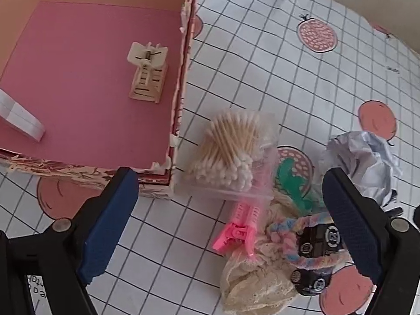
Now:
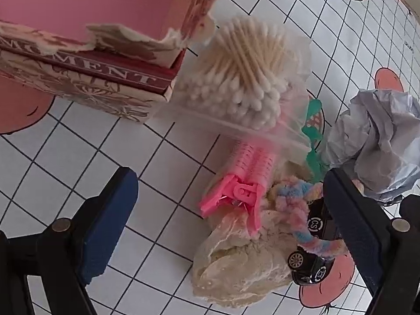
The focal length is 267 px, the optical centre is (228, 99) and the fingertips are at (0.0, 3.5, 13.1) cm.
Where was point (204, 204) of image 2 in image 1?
[214, 244]
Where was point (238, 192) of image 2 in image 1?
[235, 233]
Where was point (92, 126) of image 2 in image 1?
[137, 207]
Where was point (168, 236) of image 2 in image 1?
[201, 272]
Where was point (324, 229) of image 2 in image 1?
[313, 250]
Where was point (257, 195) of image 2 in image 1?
[247, 233]
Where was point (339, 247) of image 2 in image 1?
[322, 261]
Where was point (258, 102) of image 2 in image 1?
[234, 174]
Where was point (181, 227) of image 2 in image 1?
[209, 265]
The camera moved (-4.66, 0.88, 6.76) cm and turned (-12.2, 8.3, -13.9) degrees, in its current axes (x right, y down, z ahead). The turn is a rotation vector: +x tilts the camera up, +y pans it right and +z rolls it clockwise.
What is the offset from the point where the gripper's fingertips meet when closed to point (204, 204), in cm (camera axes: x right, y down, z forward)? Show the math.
Match in image 1: (214, 244)
Lens distortion: too large to triangulate
Depth by eye ≈ 12.1 cm
Right of the camera ≈ -1.2 cm
Down from the camera ≈ 5.1 cm
Offset = (right, down, depth) - fingertips = (-1.2, 5.1, 12.1) - (0.0, 3.5, 13.1) = (-1.2, 1.6, -1.0) cm
Is that point where the fingertips would close? maybe
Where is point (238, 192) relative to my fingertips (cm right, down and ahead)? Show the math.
Match in image 1: (235, 233)
Lens distortion: large, but it mostly cancels out here
With the camera's turn undone = (235, 233) rotated by (12.2, -8.3, 13.9) degrees = (173, 163)
Disparity in x = 173 - 238 = -65 px
Pixels from centre = 173 - 228 = -55 px
Depth = (focal length * move right - pixels from centre * move ahead) / disparity = (267 * (-4.66) - (-55) * 6.76) / (-65) = (-1244.22 - (-371.8)) / (-65) = -872.42 / (-65) = 13.4 cm
Right of the camera ≈ 0.5 cm
Down from the camera ≈ 4.9 cm
Offset = (right, down, depth) - fingertips = (0.5, 4.9, 13.4) - (0.0, 3.5, 13.1) = (0.5, 1.4, 0.3) cm
Is that point where the fingertips would close? maybe
